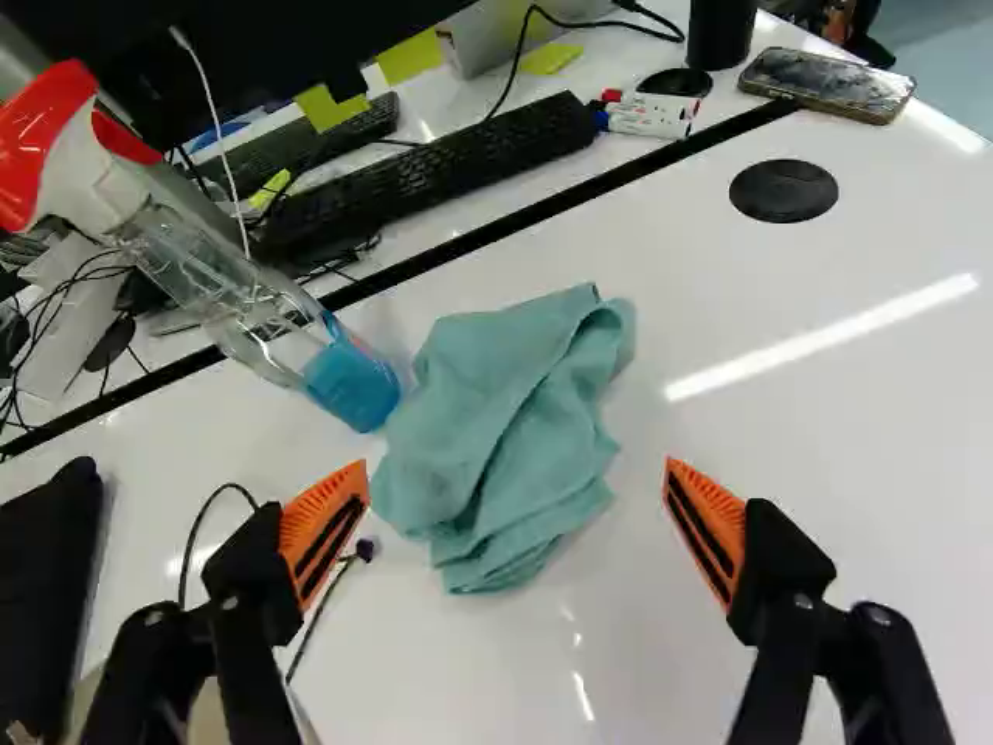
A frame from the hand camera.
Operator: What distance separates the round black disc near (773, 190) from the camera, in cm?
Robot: 35.2 cm.
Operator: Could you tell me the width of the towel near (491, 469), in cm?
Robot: 17.2 cm.
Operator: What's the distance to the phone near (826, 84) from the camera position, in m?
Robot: 0.382 m.
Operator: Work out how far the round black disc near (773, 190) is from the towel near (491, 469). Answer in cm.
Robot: 37.6 cm.
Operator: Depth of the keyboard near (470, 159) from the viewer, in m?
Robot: 0.447 m.
